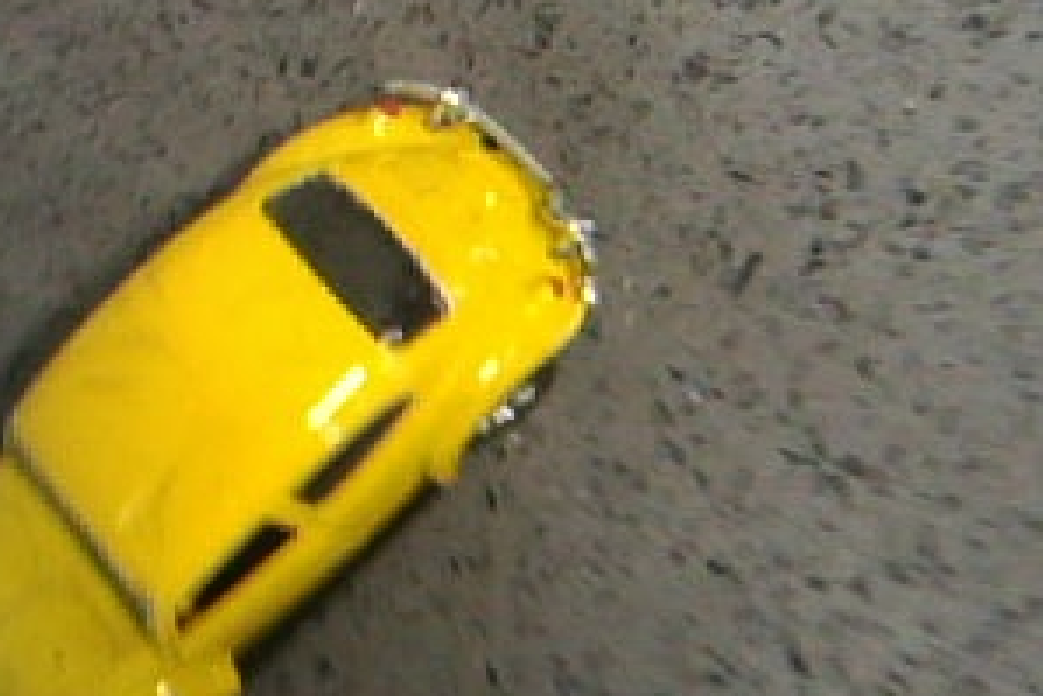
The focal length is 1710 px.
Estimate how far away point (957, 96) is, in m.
0.218
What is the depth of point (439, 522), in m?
0.238
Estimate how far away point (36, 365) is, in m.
0.262
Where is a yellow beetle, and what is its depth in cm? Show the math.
Position in the image: (299, 368)
Opposite edges: (102, 305), (354, 554)
Size in pixels = sqrt((354 - 102)^2 + (554 - 305)^2) = 354 px
True size ≈ 4.6 cm
Depth = focal length * true size / size in pixels = 1710 * 4.6 / 354 = 22.2 cm
